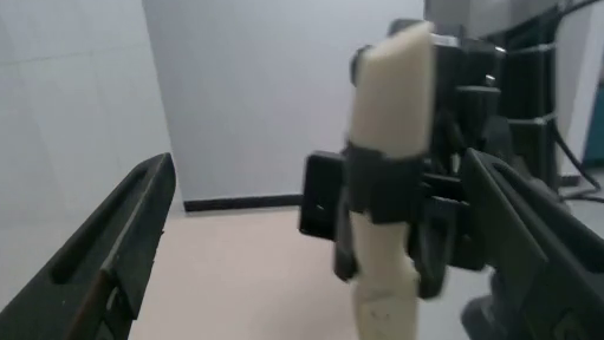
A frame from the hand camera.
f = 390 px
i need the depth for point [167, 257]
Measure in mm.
The depth is 784 mm.
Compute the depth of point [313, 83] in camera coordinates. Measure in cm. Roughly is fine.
Looks like 146 cm.
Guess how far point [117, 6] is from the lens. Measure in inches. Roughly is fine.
41 in.
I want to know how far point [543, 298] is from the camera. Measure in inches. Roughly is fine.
3 in from the camera.
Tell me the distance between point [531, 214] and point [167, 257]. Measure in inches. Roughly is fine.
~31 in
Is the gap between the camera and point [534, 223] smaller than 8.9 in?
yes
